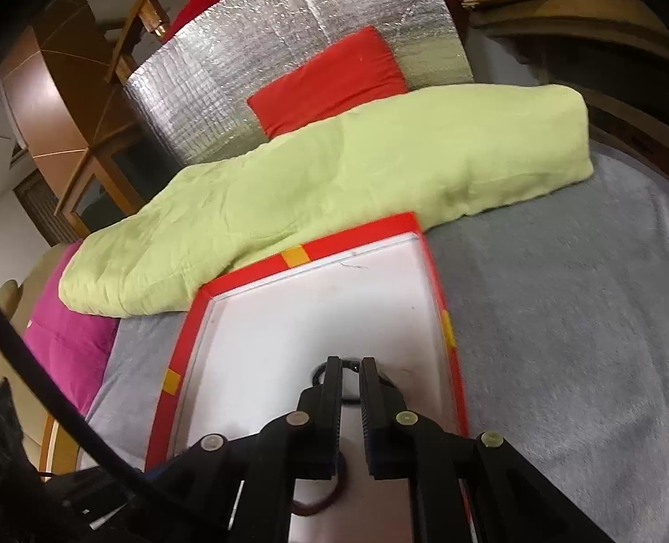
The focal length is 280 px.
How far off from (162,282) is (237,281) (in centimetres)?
10.8

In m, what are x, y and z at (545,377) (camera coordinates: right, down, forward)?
(0.128, 0.062, 0.123)

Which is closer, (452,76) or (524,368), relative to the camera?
(524,368)

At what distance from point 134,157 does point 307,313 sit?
3.128 ft

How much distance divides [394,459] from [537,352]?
13.3 centimetres

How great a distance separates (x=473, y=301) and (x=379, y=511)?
0.156 m

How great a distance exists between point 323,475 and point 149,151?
3.651 feet

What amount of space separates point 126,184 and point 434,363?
0.994 meters

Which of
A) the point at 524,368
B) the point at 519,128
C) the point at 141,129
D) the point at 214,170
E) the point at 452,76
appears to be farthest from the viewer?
the point at 141,129

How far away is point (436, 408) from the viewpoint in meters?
0.139

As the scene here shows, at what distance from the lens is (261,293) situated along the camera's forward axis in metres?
0.293

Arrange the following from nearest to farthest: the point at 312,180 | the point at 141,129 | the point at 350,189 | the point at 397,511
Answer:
1. the point at 397,511
2. the point at 350,189
3. the point at 312,180
4. the point at 141,129

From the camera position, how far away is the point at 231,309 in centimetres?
30.1

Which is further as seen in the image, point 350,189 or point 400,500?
point 350,189

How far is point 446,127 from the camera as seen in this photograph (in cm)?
22.2

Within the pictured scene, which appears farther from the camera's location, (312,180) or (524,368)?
(312,180)

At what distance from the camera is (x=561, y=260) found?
169 millimetres

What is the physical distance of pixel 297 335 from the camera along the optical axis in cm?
23.0

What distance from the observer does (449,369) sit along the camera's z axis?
14.9 cm

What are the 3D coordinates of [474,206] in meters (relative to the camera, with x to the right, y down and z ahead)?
(0.133, -0.064, 0.236)

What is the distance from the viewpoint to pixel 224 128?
0.764 meters

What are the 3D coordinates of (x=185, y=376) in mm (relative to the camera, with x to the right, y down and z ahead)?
(-165, 112, 256)

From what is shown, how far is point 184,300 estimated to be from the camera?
0.323 m
